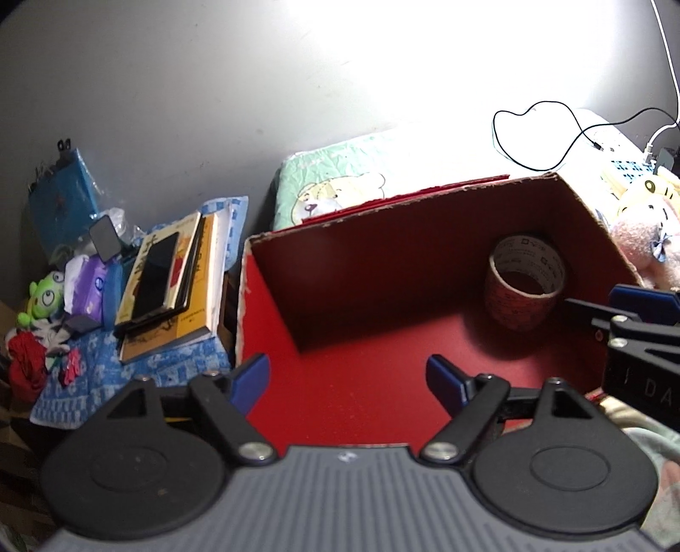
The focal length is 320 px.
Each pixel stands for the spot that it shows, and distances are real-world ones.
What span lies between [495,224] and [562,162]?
1.062ft

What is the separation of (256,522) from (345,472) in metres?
0.021

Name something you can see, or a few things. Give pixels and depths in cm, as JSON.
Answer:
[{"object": "red cardboard box", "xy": [272, 271], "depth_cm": 28.1}]

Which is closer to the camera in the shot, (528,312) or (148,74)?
(528,312)

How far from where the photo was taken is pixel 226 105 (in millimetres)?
502

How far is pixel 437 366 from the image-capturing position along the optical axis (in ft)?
0.427

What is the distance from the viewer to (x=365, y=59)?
0.474 meters

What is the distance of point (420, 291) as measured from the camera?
1.116 feet

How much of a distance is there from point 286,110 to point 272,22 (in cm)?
18.4

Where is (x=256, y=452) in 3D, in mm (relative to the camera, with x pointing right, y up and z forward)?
(-20, -36, 58)

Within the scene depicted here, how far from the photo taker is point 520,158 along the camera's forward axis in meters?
0.463

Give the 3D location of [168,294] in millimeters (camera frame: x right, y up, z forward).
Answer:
(-262, -17, 404)

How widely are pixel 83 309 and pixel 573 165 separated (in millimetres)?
936

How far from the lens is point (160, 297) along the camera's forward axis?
15.74 inches

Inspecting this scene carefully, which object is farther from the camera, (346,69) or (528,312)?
(346,69)

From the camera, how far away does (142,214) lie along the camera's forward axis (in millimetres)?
639

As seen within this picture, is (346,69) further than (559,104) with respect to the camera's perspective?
No

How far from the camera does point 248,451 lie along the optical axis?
0.058 meters
